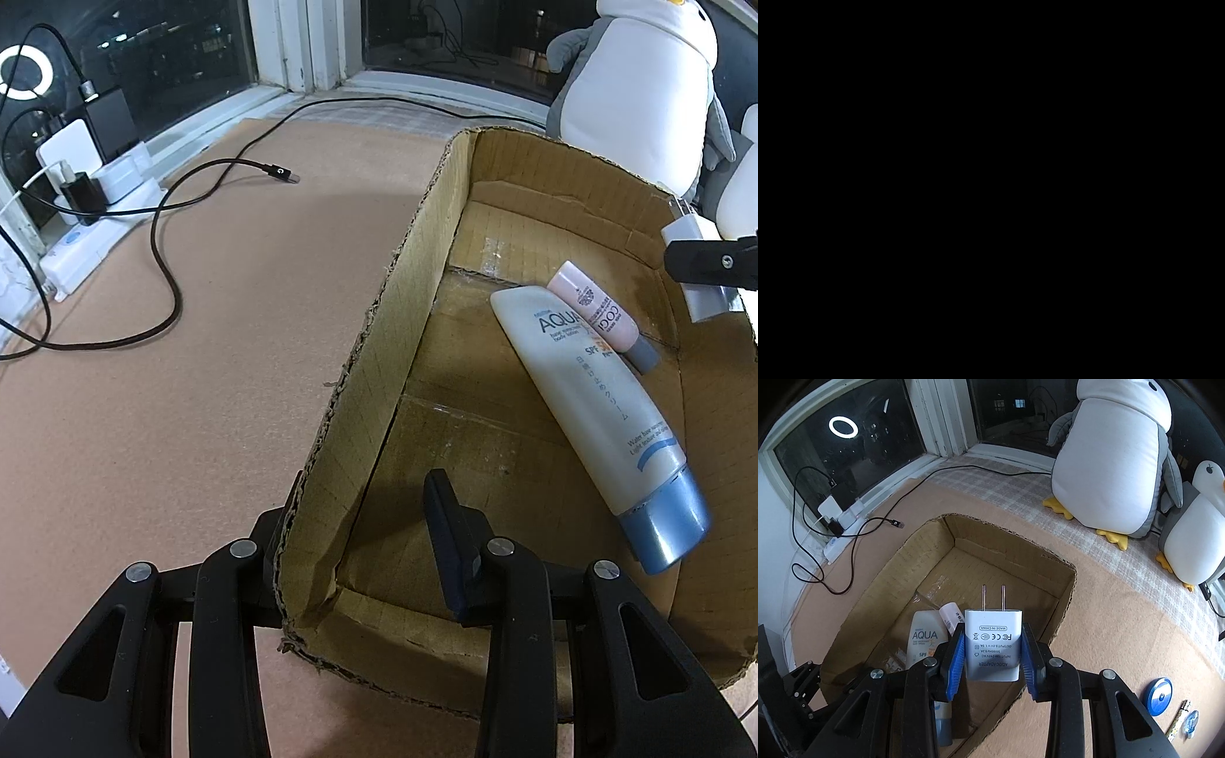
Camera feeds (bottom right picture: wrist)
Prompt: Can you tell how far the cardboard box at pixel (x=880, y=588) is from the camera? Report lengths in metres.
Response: About 0.167 m.

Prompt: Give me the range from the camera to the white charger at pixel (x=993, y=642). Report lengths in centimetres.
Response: Its depth is about 10.0 cm.

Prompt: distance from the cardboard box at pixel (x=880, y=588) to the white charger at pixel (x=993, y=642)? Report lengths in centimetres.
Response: Best guess: 14.1 cm.

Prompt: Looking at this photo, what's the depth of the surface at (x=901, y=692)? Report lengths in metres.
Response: Maybe 0.061 m.

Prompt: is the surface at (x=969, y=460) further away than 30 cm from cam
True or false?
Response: true

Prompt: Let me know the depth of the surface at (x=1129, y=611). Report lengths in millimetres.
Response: Roughly 174 mm.

